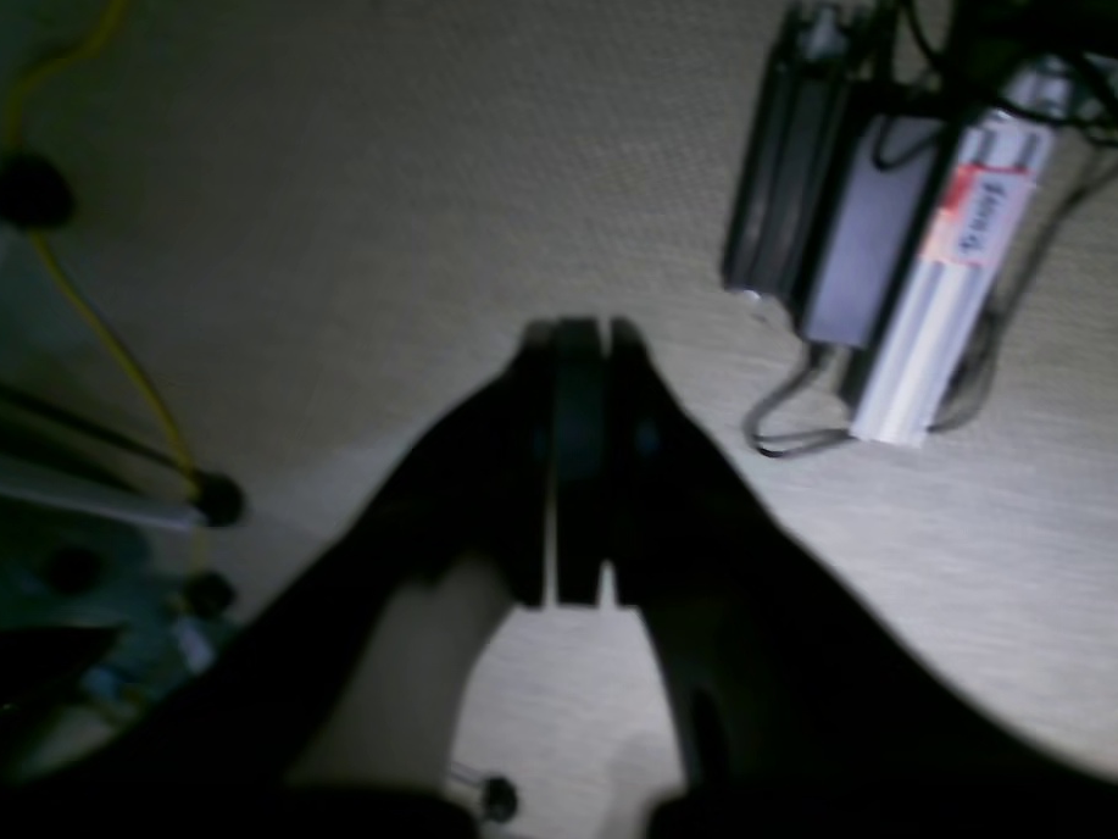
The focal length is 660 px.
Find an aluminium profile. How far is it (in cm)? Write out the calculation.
Location: (940, 285)
Endpoints: (877, 440), (1018, 120)
Apparent size = sqrt((1018 - 877)^2 + (440 - 120)^2) = 350 px
Real size ≈ 30.1 cm
Distance = focal length * real size / apparent size = 660 * 30.1 / 350 = 56.8 cm
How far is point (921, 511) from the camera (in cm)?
76.3
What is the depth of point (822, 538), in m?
0.81
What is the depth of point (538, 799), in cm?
120.7
